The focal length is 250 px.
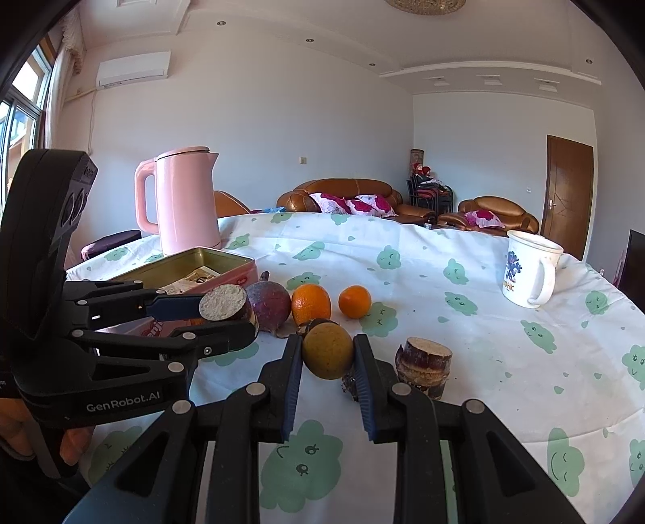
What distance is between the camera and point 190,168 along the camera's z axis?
393 mm

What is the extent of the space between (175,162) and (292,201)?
2.301 m

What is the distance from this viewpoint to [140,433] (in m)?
0.110

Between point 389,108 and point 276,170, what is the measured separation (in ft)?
8.205

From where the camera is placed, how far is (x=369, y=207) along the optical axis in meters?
2.839

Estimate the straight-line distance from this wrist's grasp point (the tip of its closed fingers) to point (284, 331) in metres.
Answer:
0.118

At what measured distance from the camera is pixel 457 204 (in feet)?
12.385

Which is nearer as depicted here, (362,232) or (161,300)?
(161,300)

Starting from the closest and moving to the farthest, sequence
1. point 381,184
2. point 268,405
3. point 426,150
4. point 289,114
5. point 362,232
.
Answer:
point 268,405, point 362,232, point 289,114, point 381,184, point 426,150

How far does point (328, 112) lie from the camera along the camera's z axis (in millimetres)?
2822

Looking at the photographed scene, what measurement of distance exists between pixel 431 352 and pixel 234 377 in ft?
0.492

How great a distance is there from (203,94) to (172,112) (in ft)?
1.258

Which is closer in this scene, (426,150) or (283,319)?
(283,319)

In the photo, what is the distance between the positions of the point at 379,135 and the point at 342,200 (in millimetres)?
1791

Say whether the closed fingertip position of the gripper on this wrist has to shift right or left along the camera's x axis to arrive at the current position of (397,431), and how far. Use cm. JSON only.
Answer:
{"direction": "right", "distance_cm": 2.1}

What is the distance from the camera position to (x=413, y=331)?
23.7 centimetres

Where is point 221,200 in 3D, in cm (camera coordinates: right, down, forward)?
(-65.7, -48.9, 142.0)

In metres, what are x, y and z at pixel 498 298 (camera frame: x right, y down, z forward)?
(0.254, 0.030, 0.298)

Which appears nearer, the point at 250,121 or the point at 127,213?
the point at 127,213

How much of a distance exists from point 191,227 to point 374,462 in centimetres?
48.1

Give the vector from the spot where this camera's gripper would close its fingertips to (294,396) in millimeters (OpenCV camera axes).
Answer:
(-13, 10, -41)

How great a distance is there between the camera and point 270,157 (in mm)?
2576

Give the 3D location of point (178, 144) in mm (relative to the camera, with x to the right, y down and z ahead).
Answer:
(-1463, -1325, 1888)

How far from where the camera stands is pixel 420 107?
368.2cm

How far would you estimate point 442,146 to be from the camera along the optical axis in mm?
3661

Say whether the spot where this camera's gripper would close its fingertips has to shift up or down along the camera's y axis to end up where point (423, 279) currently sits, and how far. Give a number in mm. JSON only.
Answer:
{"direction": "up", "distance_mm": 34}

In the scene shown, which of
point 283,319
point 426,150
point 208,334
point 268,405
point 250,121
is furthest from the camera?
point 426,150
